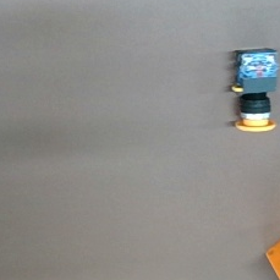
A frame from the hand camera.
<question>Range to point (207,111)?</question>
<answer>~48.3 cm</answer>
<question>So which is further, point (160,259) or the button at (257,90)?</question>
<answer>Point (160,259)</answer>
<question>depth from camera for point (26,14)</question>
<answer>~44.4 cm</answer>
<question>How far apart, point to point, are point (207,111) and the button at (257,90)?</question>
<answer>~5.7 cm</answer>
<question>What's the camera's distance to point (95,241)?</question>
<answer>~52.4 cm</answer>
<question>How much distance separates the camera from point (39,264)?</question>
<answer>~52.9 cm</answer>
